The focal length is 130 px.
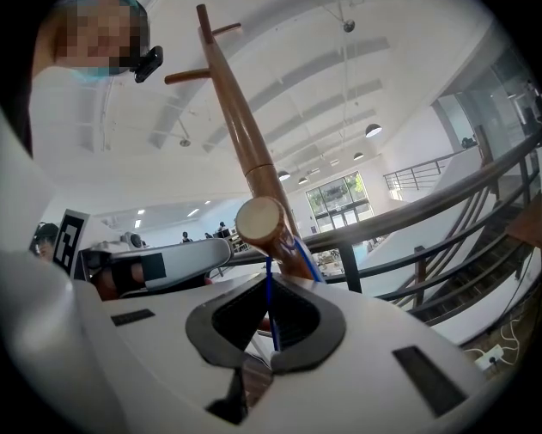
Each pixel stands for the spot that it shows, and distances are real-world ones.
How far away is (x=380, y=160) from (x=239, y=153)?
710.2 centimetres

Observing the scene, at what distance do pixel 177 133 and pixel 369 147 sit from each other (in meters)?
6.936

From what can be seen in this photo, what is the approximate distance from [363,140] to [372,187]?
2152 mm

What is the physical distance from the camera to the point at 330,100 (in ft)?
8.919

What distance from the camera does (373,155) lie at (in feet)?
14.866

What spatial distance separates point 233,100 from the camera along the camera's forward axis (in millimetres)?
113

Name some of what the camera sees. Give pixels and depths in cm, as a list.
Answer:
- coat rack peg (260,220): 8.3 cm

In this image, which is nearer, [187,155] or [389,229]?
[389,229]

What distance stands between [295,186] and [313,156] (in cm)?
168.1

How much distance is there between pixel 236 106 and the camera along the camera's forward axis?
0.113m

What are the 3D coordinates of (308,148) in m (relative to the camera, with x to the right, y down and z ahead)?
(1.580, -2.856, 4.888)

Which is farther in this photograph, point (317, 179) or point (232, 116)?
point (317, 179)

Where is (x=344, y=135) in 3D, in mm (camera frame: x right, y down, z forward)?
(2943, -3220, 4207)

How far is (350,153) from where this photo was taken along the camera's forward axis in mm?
4963

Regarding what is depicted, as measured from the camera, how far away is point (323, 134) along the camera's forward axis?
4.107 m

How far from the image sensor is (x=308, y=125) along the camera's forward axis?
3675mm

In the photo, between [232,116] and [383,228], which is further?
[383,228]

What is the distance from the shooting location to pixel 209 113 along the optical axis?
2.154 m
